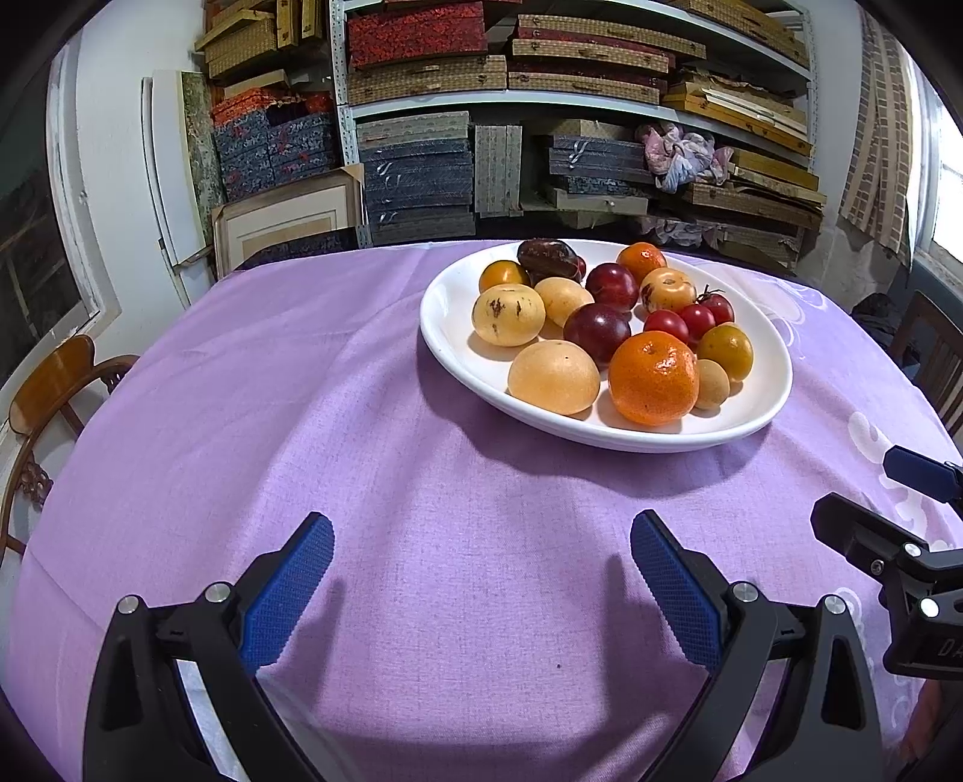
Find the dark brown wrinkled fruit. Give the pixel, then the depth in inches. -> (545, 258), 9.4 inches
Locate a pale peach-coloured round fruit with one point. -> (553, 376)
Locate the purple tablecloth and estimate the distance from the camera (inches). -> (301, 421), 7.0 inches
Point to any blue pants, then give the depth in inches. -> Blue pants not found.
